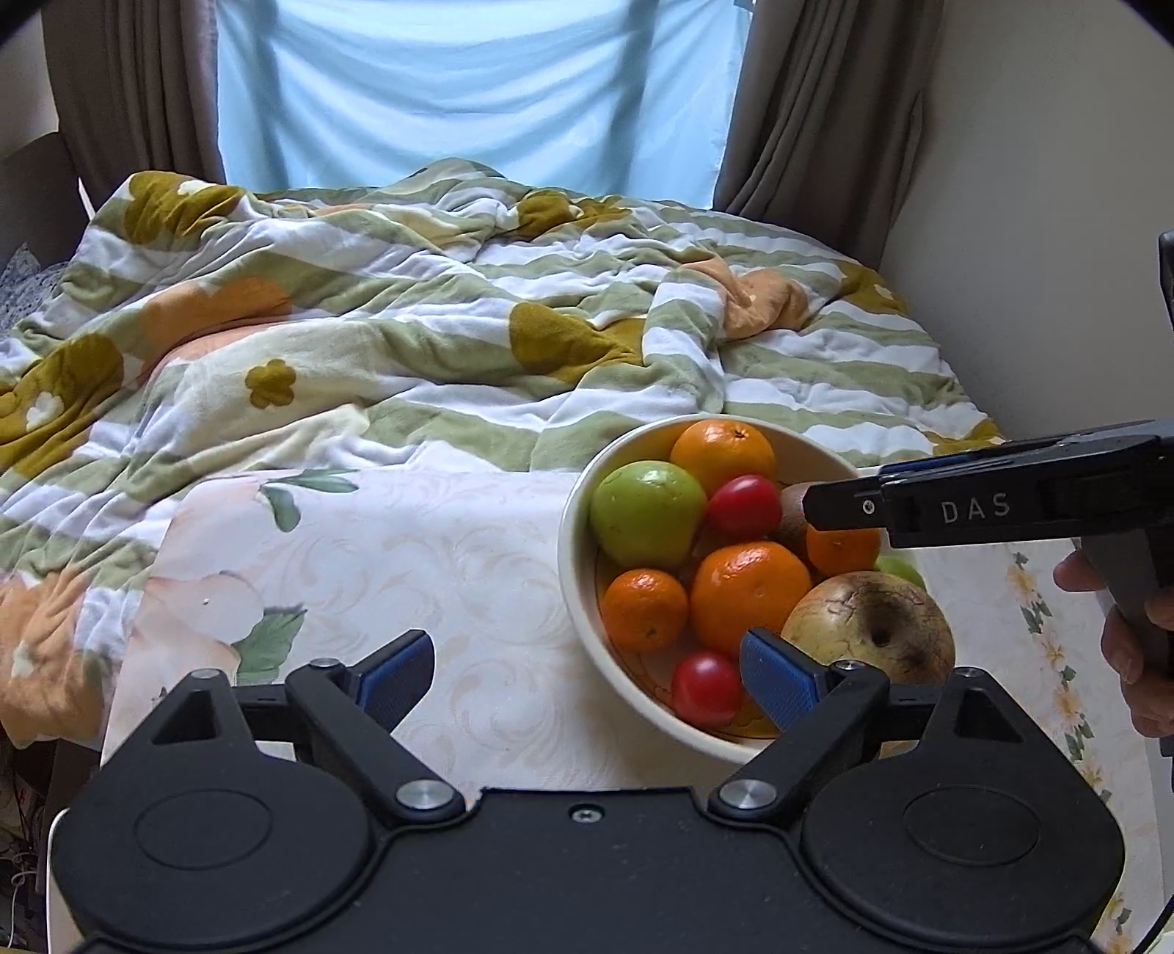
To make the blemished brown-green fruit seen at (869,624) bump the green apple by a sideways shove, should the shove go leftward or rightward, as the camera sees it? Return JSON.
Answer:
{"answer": "leftward"}
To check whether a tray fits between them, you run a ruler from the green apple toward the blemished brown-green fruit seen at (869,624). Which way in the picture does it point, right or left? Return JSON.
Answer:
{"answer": "right"}
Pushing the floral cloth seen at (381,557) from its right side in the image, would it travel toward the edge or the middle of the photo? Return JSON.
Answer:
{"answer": "the edge"}
